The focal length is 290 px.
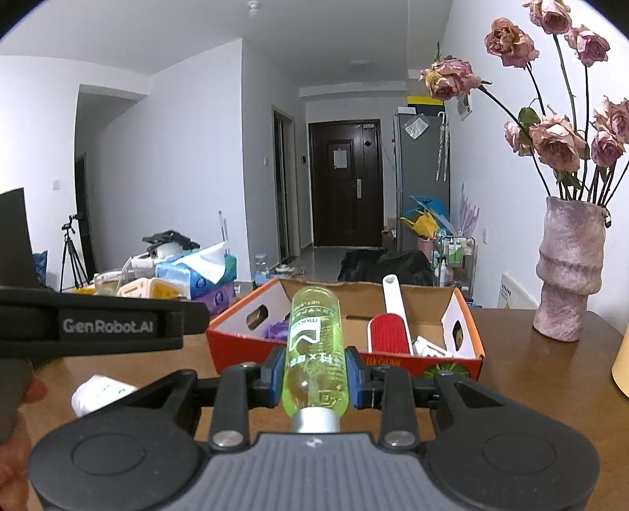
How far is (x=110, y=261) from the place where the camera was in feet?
11.09

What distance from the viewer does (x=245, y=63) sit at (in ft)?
7.63

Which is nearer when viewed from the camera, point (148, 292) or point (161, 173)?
point (148, 292)

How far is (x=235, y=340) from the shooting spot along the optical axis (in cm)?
33.4

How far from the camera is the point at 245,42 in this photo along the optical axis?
2.22 meters

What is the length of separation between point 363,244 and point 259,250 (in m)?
2.15

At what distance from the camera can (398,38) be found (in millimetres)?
2214

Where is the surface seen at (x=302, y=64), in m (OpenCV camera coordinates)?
(-0.177, -2.837, 3.001)

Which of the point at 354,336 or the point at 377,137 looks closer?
the point at 354,336

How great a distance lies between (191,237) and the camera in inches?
114.63

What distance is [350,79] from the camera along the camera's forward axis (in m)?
3.56

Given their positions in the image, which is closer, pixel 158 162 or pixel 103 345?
pixel 103 345

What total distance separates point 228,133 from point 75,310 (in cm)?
294.9

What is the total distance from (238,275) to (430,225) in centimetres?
192.8

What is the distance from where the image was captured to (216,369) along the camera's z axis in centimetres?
36.7

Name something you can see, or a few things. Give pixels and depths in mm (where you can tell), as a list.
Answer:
- white bottle (102, 393): 246 mm
- green transparent bottle (315, 342)
- box (244, 348): 334 mm

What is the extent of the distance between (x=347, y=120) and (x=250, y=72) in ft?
6.88

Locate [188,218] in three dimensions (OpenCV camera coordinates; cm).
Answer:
(-135.8, -69.7, 285.6)
